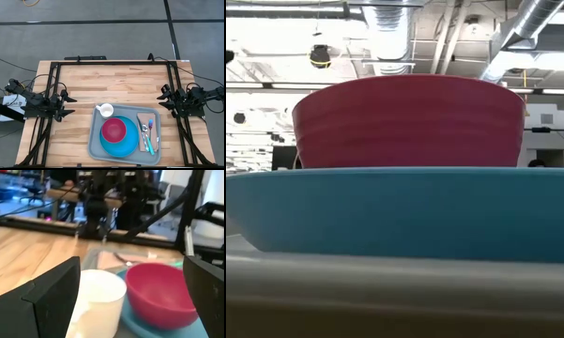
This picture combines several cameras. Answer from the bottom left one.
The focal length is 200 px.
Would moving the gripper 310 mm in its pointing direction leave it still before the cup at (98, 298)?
No.

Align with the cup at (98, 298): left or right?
left

